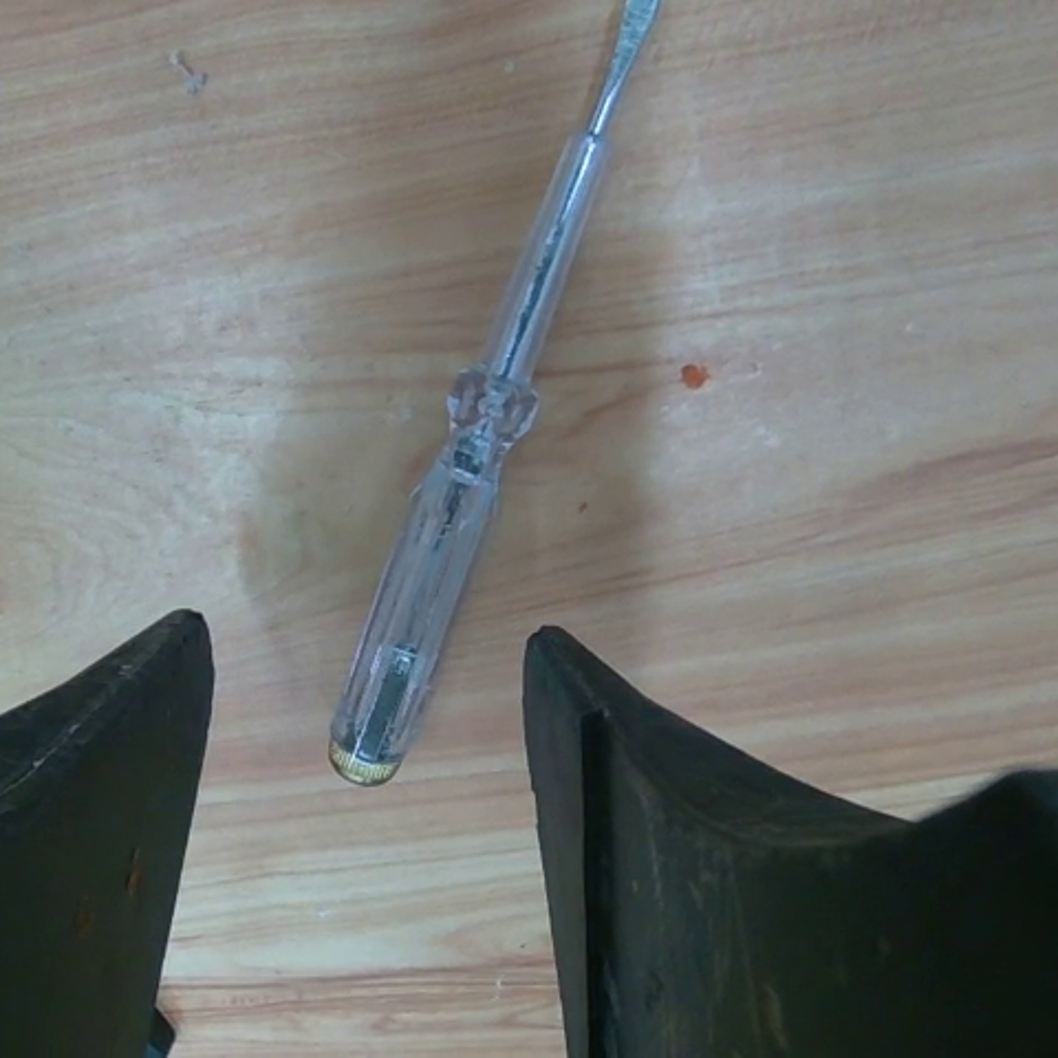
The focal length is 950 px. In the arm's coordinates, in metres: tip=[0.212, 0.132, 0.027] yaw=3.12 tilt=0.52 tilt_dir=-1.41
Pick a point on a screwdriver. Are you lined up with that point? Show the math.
Screwdriver: at (490, 395)
Where the gripper would land: (370, 615)
Error right in the image ≈ 0.019 m
Error up in the image ≈ 0.036 m
Image right, in the arm's axes = (cos(yaw), sin(yaw)) = (cos(3.12), sin(3.12)) = (-1.000, 0.022)
Image up, in the arm's axes = (-sin(yaw), cos(yaw)) = (-0.022, -1.000)
Move = error right * image right + error up * image up = 0.019 * (-1.000, 0.022) + 0.036 * (-0.022, -1.000) = (-0.020, -0.036) m
Goal = tip + move = (0.212, 0.132) + (-0.020, -0.036) = (0.192, 0.096) m
Distance to move = sqrt((-0.020)^2 + (-0.036)^2) = 0.041 m
Lined up (within 0.02 m)? 0.041 >= 0.02, so no
